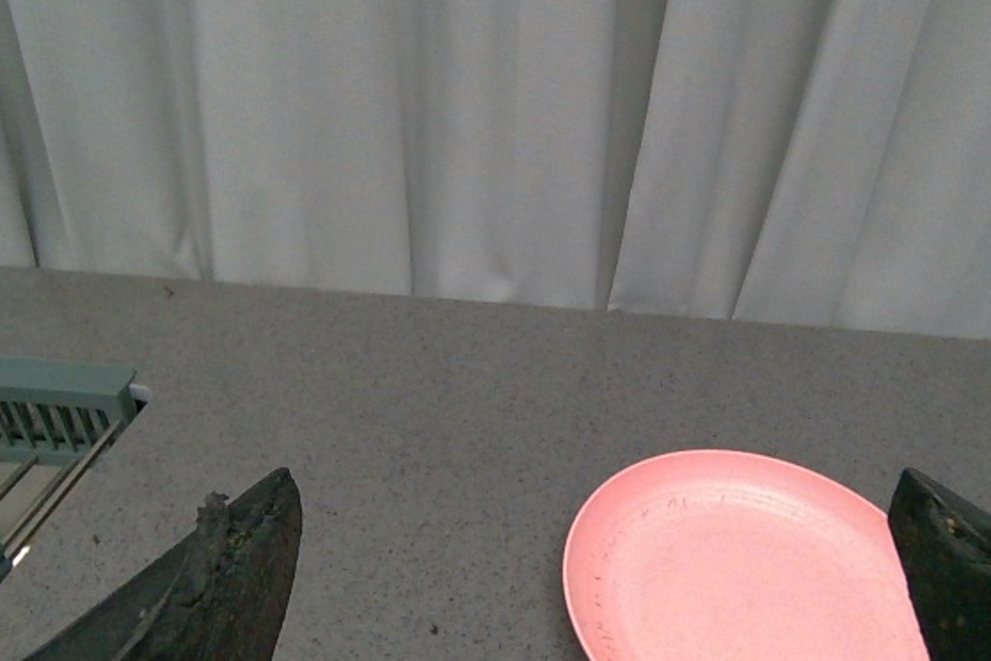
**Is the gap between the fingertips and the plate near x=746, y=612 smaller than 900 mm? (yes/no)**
Yes.

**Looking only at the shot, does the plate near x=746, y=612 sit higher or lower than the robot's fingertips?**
Lower.

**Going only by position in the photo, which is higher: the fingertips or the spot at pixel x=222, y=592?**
The fingertips.

